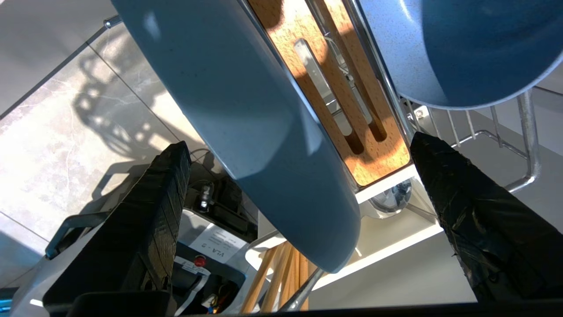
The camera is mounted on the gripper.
Of the spot at pixel (80, 186) and the spot at pixel (202, 214), nearest the camera position is the spot at pixel (202, 214).
Of the spot at pixel (506, 73) and the spot at pixel (140, 133), nearest the camera position is the spot at pixel (506, 73).
Of the spot at pixel (536, 54) and the spot at pixel (130, 100), nearest the camera position is the spot at pixel (536, 54).
From where the picture was taken, the spot at pixel (42, 198) is about 90.9 cm away.
